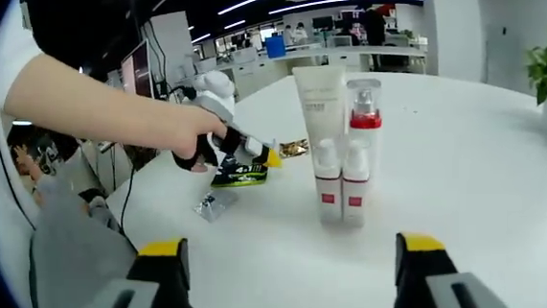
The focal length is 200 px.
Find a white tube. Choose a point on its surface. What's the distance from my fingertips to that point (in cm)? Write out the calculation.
Where the fingertips would meet: at (308, 230), depth ≈ 12.8 cm
White tube: at (322, 89), depth ≈ 21.2 cm
Ahead = object depth − fingertip depth = 21.2 − 12.8 = 8.4 cm
Right of the fingertips ≈ 2.2 cm
Down from the fingertips ≈ -11.9 cm
Total distance = √(ahead² + right² + down²) = √(8.4² + 2.2² + (-11.9)²) = 14.7 cm
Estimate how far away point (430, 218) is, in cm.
21.0
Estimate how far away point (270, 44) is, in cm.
273.6
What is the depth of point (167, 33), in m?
3.288
